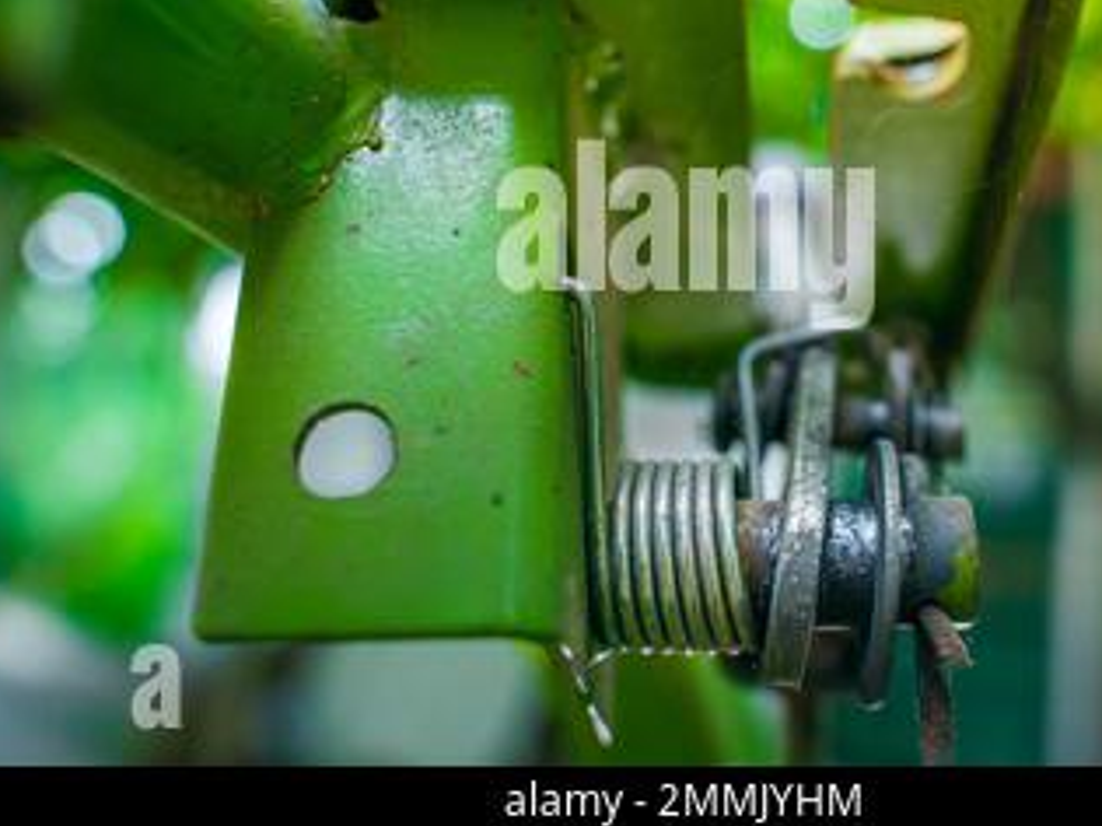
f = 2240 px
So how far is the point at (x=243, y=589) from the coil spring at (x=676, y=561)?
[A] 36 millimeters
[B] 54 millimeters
[B] 54 millimeters
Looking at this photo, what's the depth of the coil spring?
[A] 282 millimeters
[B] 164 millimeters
[A] 282 millimeters
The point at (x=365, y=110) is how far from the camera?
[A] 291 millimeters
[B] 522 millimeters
[A] 291 millimeters
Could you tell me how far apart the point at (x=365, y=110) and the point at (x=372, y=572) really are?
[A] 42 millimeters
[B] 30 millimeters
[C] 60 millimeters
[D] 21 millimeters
[C] 60 millimeters
